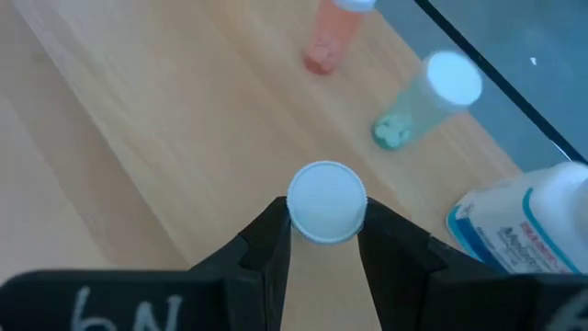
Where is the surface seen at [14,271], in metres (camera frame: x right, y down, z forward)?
(-0.158, 0.061, 0.166)

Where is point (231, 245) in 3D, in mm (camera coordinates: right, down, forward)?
(-15, 19, 70)

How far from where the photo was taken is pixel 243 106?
17.4 centimetres

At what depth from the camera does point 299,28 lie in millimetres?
198

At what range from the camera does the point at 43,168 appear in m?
0.185

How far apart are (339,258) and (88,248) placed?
148 mm

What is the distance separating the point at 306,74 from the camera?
0.188 meters

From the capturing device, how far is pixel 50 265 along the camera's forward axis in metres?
0.170

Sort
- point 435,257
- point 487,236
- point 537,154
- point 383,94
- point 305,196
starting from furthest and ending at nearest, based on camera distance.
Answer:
point 537,154, point 383,94, point 487,236, point 305,196, point 435,257

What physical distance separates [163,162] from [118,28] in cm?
8.9

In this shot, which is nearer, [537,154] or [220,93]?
[220,93]

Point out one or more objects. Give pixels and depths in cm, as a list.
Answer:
- white-capped bottle (325, 202): 9.6 cm
- shelf (165, 119): 16.3 cm

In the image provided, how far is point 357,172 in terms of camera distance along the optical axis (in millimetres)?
173

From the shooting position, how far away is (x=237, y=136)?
16.8cm

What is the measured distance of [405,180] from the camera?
0.578 feet

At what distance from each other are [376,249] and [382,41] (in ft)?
0.545

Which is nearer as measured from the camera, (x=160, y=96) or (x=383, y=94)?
(x=160, y=96)

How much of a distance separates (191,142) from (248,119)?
0.112 ft
